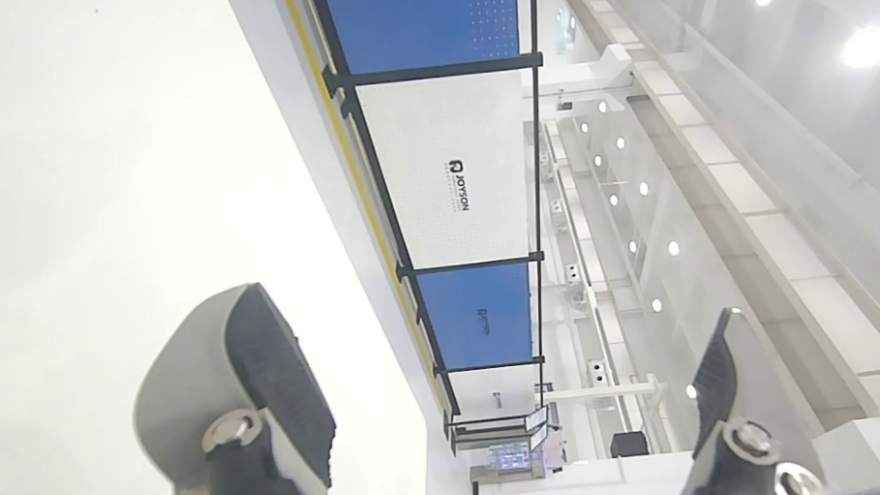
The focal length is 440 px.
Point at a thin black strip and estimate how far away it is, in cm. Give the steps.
Pixel: (521, 61)
Endpoints: (335, 82), (542, 59)
Size in the image = √((542 − 335)² + (82 − 59)²) = 208 px
True size ≈ 98.5 cm
Depth = focal length × true size / size in the image = 440 × 98.5 / 208 = 208.4 cm
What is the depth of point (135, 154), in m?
0.248
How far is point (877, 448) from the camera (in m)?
2.853
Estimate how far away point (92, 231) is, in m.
0.218
